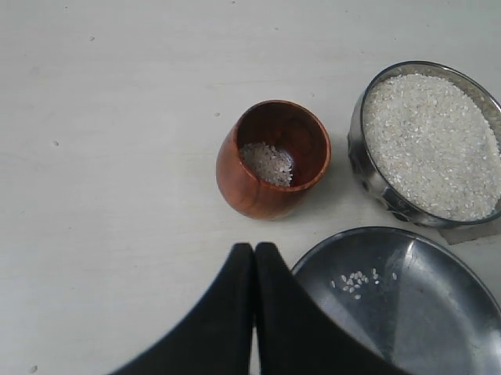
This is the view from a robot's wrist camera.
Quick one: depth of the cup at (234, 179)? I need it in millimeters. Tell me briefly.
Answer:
The range from the camera to the cup at (234, 179) is 247 mm.
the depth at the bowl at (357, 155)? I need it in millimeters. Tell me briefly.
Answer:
The bowl at (357, 155) is at a depth of 289 mm.
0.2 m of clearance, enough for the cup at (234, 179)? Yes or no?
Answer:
Yes.
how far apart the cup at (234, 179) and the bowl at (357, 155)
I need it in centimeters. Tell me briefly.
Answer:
The Euclidean distance from the cup at (234, 179) to the bowl at (357, 155) measures 10.1 cm.
